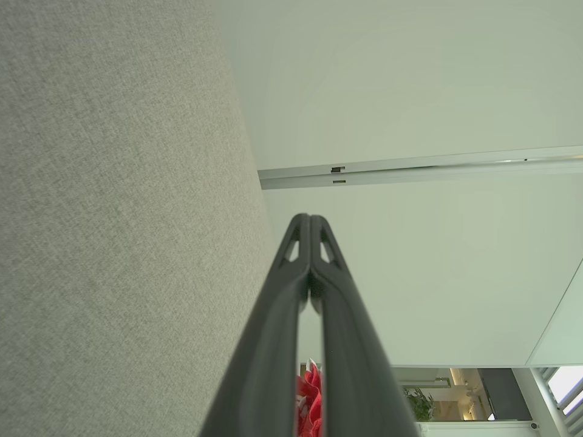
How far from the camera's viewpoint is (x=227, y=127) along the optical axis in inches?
13.08

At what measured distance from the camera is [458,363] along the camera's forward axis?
1233mm

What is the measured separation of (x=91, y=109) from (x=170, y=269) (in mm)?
117

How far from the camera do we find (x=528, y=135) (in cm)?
64.2

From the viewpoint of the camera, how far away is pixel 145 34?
196mm

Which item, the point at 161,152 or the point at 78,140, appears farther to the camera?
the point at 161,152

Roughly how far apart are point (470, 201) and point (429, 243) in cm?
17.0

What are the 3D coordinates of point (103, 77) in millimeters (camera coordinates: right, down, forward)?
(-105, -79, 161)

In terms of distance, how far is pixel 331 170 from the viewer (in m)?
0.780

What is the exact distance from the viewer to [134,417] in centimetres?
18.5

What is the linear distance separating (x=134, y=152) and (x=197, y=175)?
0.075 metres

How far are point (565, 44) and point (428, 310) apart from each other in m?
0.857

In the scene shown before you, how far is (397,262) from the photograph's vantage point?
0.933 metres

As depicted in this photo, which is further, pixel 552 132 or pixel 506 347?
pixel 506 347

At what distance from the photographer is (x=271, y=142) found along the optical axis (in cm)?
74.1

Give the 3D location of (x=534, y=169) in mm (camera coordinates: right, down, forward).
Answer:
(592, -120, 688)

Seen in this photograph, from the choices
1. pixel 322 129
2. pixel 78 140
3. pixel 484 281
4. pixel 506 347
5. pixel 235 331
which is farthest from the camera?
pixel 506 347

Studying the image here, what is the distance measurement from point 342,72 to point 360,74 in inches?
1.51

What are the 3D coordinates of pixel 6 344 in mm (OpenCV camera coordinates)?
(-116, 52, 117)

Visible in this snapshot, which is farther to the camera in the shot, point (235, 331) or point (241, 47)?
point (241, 47)

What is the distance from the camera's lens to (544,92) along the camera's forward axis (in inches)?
23.44

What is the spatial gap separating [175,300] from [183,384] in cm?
6.9

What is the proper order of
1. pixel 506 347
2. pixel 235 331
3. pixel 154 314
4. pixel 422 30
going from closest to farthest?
pixel 154 314, pixel 235 331, pixel 422 30, pixel 506 347
